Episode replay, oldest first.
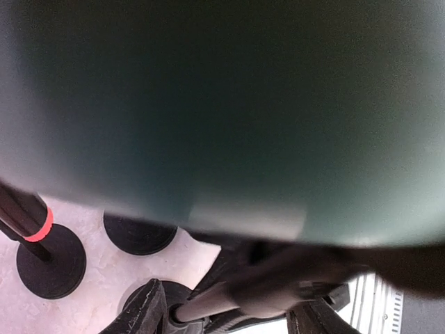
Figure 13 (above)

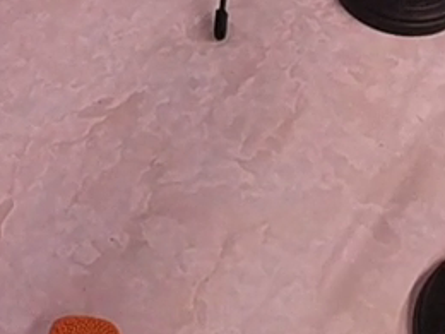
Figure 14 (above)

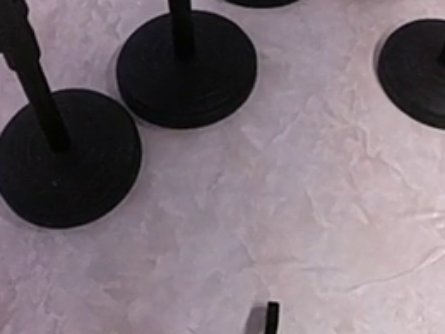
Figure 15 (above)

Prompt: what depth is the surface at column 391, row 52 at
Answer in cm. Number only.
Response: 47.4

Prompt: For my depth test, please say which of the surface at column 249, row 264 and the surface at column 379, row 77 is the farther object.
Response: surface at column 379, row 77

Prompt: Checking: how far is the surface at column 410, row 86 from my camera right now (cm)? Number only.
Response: 45.4

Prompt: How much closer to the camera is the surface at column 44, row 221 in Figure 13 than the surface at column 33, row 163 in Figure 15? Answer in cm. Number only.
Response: 28.5

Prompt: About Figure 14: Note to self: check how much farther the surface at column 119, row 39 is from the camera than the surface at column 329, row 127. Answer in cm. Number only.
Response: 6.2

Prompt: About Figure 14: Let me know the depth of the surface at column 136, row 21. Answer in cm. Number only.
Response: 48.2

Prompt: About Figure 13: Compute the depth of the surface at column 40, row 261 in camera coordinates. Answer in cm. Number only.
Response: 24.7

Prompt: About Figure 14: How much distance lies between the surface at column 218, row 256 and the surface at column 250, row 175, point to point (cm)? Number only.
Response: 6.0

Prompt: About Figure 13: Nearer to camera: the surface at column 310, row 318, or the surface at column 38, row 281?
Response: surface at column 310, row 318

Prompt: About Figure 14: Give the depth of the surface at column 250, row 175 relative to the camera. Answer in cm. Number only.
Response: 39.7

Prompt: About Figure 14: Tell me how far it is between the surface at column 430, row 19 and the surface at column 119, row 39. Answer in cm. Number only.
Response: 24.6

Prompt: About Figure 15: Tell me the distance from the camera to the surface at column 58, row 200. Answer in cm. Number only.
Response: 41.4

